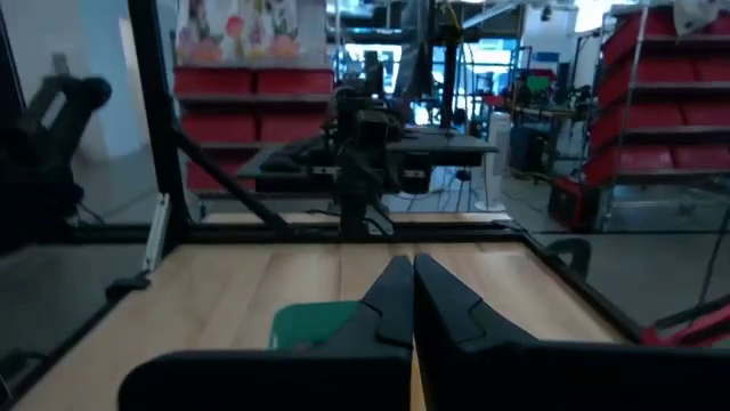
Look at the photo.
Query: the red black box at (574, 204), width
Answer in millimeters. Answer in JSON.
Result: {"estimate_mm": 426}
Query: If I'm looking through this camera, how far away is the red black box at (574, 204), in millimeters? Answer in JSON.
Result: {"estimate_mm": 3086}
